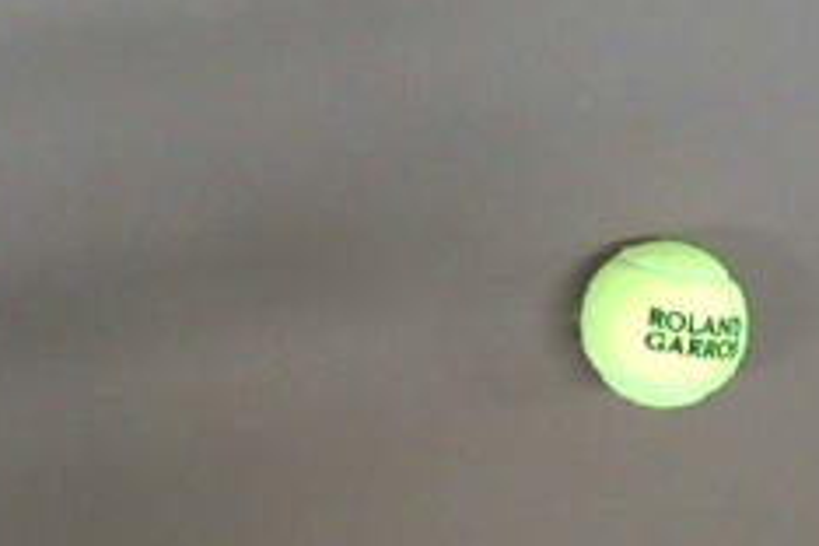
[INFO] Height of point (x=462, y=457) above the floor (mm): 0
